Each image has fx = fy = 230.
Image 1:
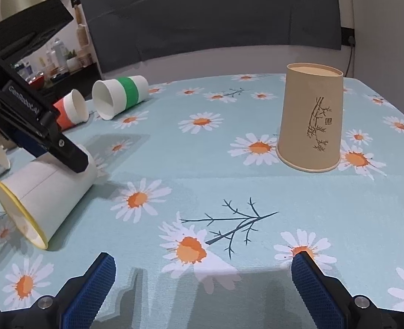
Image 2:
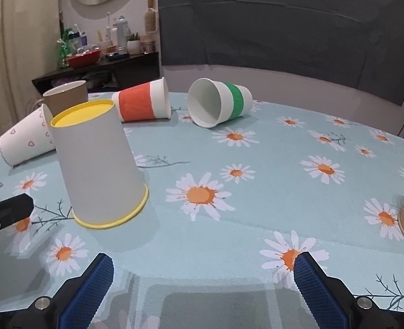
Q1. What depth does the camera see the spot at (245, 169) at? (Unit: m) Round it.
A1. Roughly 0.25 metres from the viewpoint.

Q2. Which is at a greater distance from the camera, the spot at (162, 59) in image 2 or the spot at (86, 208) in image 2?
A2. The spot at (162, 59) in image 2 is further away.

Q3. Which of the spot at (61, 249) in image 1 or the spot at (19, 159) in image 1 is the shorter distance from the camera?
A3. The closer one is the spot at (61, 249) in image 1.

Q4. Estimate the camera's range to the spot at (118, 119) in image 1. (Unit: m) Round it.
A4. Roughly 0.37 metres from the viewpoint.

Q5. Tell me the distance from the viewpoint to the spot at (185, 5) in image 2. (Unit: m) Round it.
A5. 0.86 metres from the camera.

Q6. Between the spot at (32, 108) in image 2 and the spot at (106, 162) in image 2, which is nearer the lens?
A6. The spot at (106, 162) in image 2, by the look of it.

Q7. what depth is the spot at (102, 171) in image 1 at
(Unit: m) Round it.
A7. Depth: 0.25 metres.

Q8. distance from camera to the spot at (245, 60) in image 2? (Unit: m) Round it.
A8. Around 0.91 metres.

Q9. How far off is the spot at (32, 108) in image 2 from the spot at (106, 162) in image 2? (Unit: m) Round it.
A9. 1.19 metres or so.

